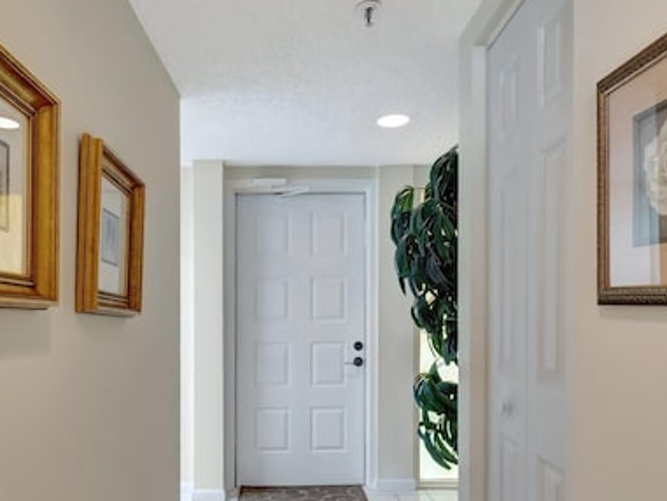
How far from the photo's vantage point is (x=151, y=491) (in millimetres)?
2121

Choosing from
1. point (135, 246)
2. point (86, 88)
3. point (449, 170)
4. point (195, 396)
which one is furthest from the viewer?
point (195, 396)

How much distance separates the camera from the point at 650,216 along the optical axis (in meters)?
1.00

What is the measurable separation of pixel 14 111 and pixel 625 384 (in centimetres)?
122

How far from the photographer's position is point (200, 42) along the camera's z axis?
223 centimetres

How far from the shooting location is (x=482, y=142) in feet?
6.89

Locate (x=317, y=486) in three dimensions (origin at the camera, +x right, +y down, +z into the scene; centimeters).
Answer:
(-12, 169, 411)

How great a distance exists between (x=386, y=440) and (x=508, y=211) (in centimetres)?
261

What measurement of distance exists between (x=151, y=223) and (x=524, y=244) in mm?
1356

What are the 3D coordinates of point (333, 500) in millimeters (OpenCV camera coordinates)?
(-4, 1675, 3832)

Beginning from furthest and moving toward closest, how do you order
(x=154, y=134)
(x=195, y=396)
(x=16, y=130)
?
(x=195, y=396) > (x=154, y=134) > (x=16, y=130)

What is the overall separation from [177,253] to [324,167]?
1715 millimetres

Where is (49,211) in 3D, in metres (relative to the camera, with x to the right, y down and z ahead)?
(-0.57, -0.08, 1.17)

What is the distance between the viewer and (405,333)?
4119 millimetres

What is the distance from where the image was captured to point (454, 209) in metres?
2.78

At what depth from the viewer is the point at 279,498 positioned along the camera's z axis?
3.86 metres

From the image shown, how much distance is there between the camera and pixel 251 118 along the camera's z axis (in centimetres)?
309

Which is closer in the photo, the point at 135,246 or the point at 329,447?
the point at 135,246

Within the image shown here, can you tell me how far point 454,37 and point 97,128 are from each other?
1.33 m

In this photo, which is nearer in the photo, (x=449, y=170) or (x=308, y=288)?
(x=449, y=170)

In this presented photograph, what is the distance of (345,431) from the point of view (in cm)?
420

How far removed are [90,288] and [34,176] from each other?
16.0 inches

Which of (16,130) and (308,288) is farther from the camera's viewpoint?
(308,288)
